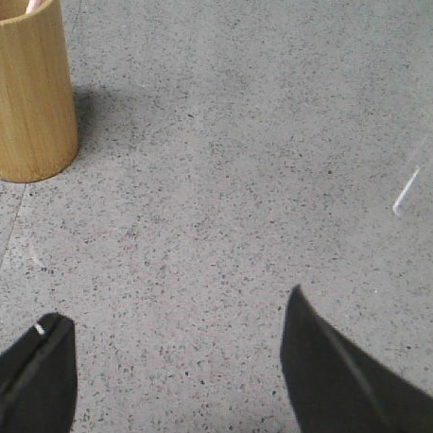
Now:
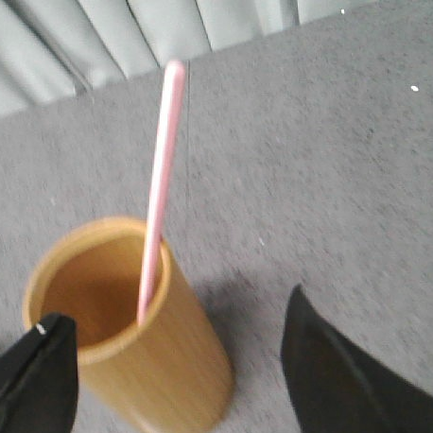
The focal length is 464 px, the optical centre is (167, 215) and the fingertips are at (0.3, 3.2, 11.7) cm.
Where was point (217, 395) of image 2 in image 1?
[62, 145]
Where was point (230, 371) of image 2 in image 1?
[77, 138]
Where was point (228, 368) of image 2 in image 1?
[76, 134]
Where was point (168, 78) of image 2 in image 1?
out of view
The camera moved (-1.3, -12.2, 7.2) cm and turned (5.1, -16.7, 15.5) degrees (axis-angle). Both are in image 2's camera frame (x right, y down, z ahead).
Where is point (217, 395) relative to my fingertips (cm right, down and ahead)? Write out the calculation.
Same point in image 1: (62, 145)
Lens distortion: small
Without the rotation = (62, 145) rotated by (-5.1, 16.7, -15.5) degrees = (189, 199)
Parallax in y = 199 − 395 = -196 px
Pixels from centre = 199 − 215 = -16 px
Depth = (focal length × move down − pixels from centre × move ahead) / parallax = (464 × (-12.2) − (-16) × 7.2) / (-196) = (-5660.8 − (-115.2)) / (-196) = -5545.6 / (-196) = 28.3 cm
Right of the camera = (x − centre x) × depth / focal length = (217 − 167) × 28.3 / 464 = 3.0 cm
Down from the camera = (y − centre y) × depth / focal length = (395 − 215) × 28.3 / 464 = 11.0 cm
From the fingertips = (right, down, depth) − fingertips = (3.0, 11.0, 28.3) − (0.3, 3.2, 11.7) = (2.7, 7.8, 16.6) cm
Between the fingers? no
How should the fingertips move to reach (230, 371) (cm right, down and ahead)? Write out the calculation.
Same point in image 1: (77, 138)
Lens distortion: small
Without the rotation = (77, 138) rotated by (-5.1, 16.7, -15.5) degrees = (201, 189)
Parallax in y = 189 − 371 = -182 px
Pixels from centre = 189 − 215 = -26 px
Depth = (focal length × move down − pixels from centre × move ahead) / parallax = (464 × (-12.2) − (-26) × 7.2) / (-182) = (-5660.8 − (-187.2)) / (-182) = -5473.6 / (-182) = 30.1 cm
Right of the camera = (x − centre x) × depth / focal length = (230 − 167) × 30.1 / 464 = 4.1 cm
Down from the camera = (y − centre y) × depth / focal length = (371 − 215) × 30.1 / 464 = 10.1 cm
From the fingertips = (right, down, depth) − fingertips = (4.1, 10.1, 30.1) − (0.3, 3.2, 11.7) = (3.8, 6.9, 18.4) cm
Between the fingers? no
